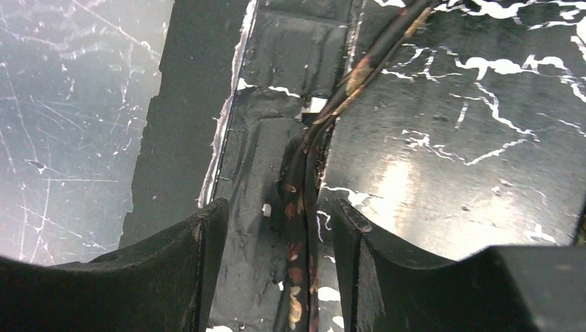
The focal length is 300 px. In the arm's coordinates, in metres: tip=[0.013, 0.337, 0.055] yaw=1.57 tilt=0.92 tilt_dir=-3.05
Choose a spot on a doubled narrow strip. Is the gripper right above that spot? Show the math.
Doubled narrow strip: at (298, 207)
Going straight down, the gripper lands at: (289, 199)
Gap right in the picture ≈ 0.006 m
Gap up in the picture ≈ -0.005 m
Picture right, in the arm's axes = (cos(yaw), sin(yaw)) = (cos(1.57), sin(1.57)) = (0.001, 1.000)
Picture up, in the arm's axes = (-sin(yaw), cos(yaw)) = (-1.000, 0.001)
Move = gap right * picture right + gap up * picture up = 0.006 * (0.001, 1.000) + (-0.005) * (-1.000, 0.001) = (0.005, 0.006) m
Target = tip + move = (0.013, 0.337) + (0.005, 0.006) = (0.018, 0.343) m
Length of the move = sqrt(0.005^2 + 0.006^2) = 0.008 m
Lined up (within 0.02 m)? 0.008 < 0.02, so yes
